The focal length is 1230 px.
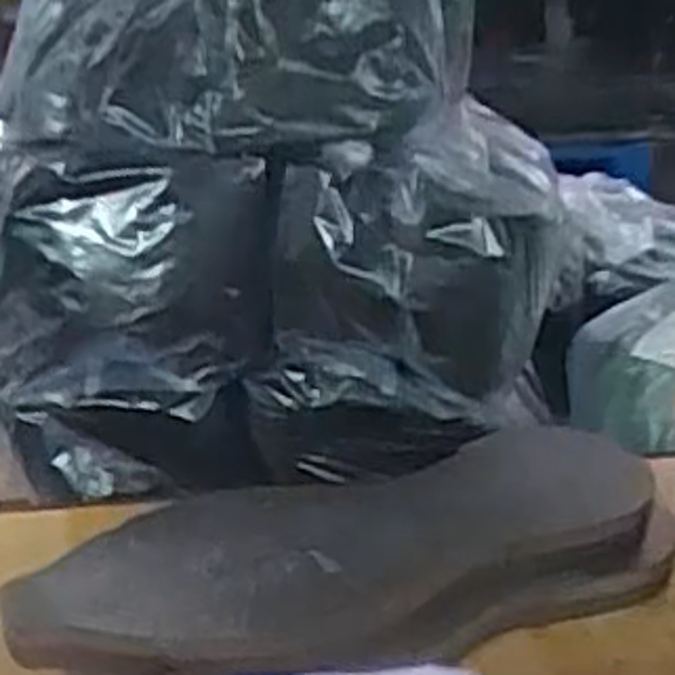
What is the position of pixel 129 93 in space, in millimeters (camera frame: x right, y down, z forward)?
(-113, -132, 668)

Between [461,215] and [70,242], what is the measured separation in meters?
0.216

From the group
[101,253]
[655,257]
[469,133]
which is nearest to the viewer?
[101,253]

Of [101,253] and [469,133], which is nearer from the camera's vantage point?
[101,253]

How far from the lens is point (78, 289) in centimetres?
67.8

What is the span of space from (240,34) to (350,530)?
280 millimetres

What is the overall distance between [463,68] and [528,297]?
0.216 metres

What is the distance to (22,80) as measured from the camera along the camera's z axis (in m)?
0.666

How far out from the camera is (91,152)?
0.671 m

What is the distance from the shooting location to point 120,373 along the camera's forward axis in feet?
2.365

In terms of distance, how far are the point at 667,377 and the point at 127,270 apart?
0.368 meters

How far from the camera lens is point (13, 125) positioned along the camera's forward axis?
0.684 meters

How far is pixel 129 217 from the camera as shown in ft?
2.187

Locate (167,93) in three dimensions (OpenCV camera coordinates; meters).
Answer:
(-0.092, -0.132, 0.667)

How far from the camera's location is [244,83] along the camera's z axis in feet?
2.181

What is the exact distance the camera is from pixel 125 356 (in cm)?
71.3

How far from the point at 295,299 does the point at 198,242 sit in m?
0.064

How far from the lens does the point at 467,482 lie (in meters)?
0.617

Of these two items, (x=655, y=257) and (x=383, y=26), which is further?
(x=655, y=257)

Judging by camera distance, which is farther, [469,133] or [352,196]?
[469,133]

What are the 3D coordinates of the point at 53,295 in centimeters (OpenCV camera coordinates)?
(-15.7, -2.3, 67.5)

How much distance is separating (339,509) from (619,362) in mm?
322

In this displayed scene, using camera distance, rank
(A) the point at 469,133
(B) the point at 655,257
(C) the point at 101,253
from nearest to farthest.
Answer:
(C) the point at 101,253
(A) the point at 469,133
(B) the point at 655,257
